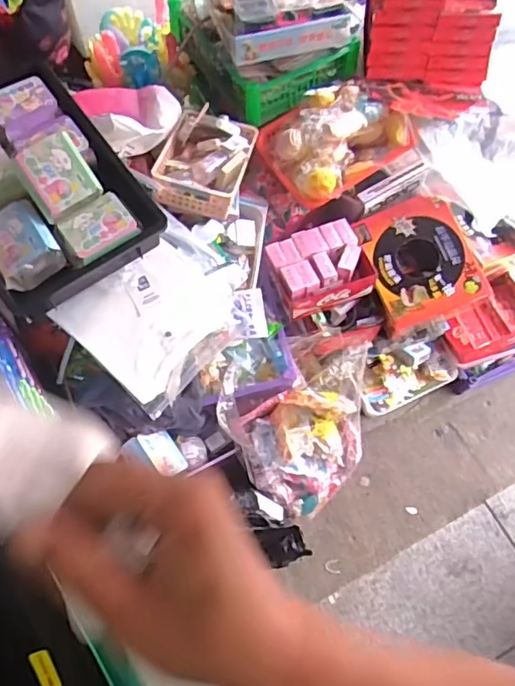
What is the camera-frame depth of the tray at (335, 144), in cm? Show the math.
Edges: (287, 191), (403, 114)
Actual size parallel to the image plane ~ 30.9 cm
Size in the image = sqrt((403 - 287)**2 + (191 - 114)**2) = 139 px
Focal length ~ 560 px
Depth = focal length * actual size / size in the image = 560 * 30.9 / 139 = 124.5 cm
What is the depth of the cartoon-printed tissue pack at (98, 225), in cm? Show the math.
Edges: (64, 248), (128, 210)
Actual size parallel to the image plane ~ 12.4 cm
Size in the image = sqrt((128 - 64)**2 + (248 - 210)**2) = 74 px
Depth = focal length * actual size / size in the image = 560 * 12.4 / 74 = 93.8 cm
